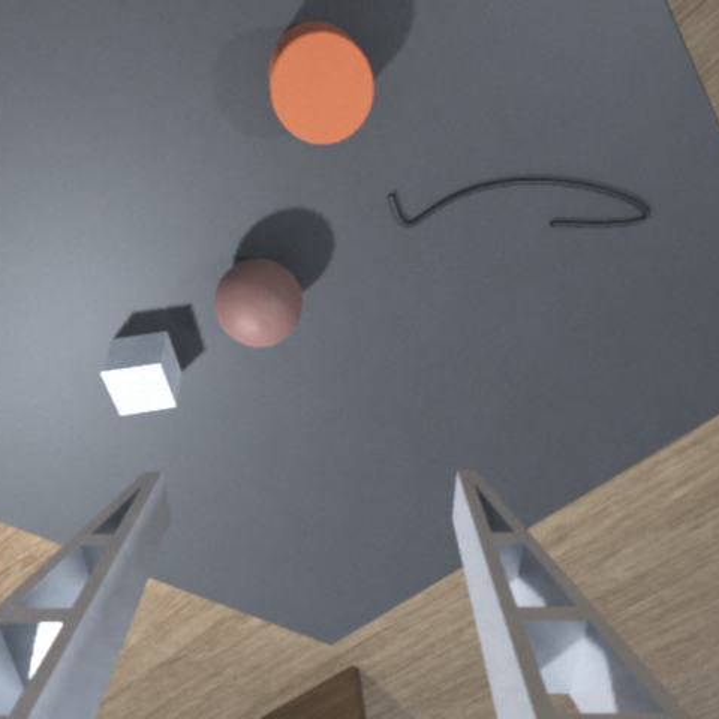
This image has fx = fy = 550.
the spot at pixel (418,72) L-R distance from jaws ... Right: 0.056 m.
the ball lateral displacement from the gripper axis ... Left: 0.054 m.
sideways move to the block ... Left: 0.152 m.
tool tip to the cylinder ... 0.270 m.
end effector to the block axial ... 0.275 m.
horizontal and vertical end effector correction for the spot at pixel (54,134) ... Left: 0.184 m; up: 0.067 m.
